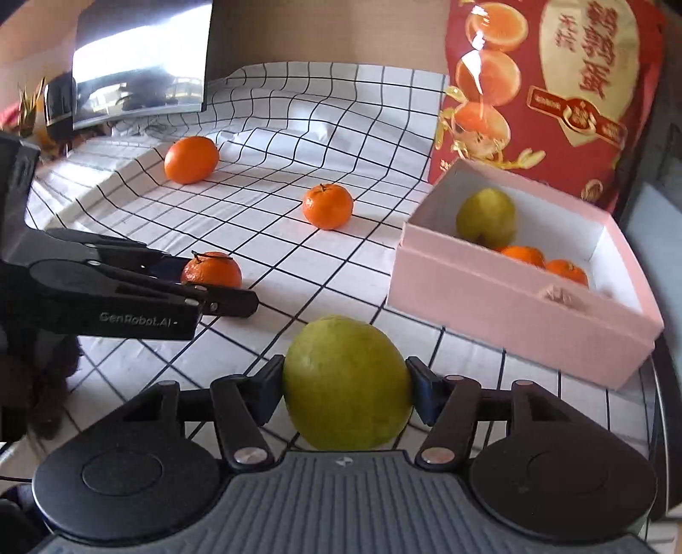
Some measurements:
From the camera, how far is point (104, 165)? 416 mm
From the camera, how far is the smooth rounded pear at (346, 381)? 104 mm
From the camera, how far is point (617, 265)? 222 mm
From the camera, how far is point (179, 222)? 321 mm
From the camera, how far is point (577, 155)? 254 mm
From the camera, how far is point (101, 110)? 567 mm
